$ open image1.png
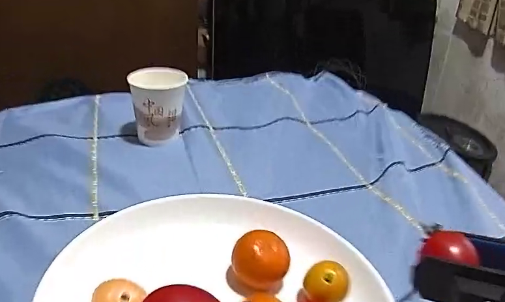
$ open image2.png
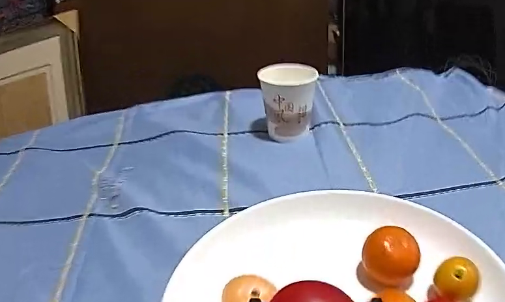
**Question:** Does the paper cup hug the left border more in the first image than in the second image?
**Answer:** Yes.

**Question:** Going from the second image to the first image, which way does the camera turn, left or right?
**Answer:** Right.

